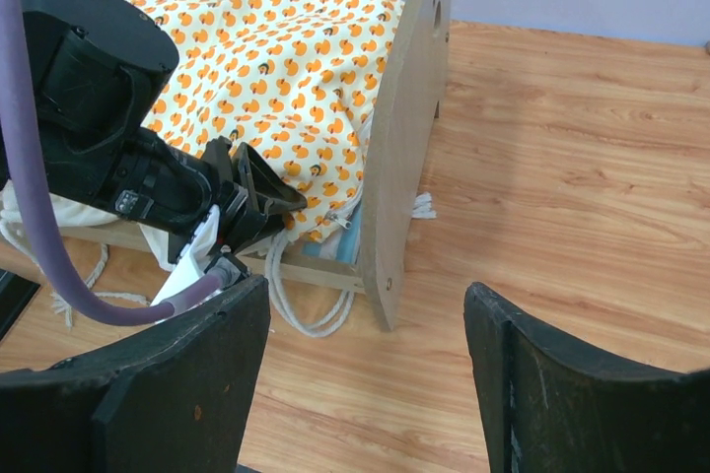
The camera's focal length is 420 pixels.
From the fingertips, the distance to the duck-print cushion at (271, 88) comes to 33.4 cm.
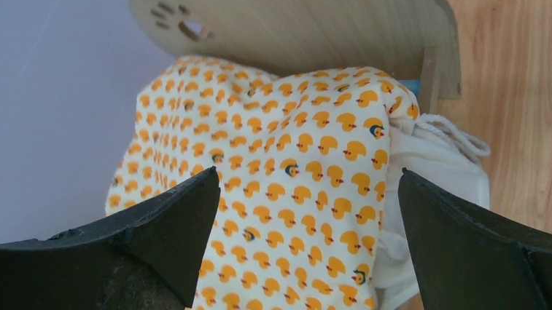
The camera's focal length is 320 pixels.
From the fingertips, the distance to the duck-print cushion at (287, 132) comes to 12.4 cm.
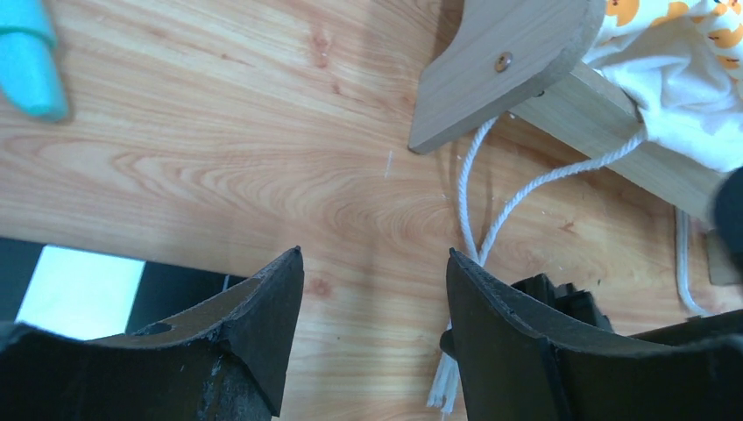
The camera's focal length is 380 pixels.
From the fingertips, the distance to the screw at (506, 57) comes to 14.5 cm.
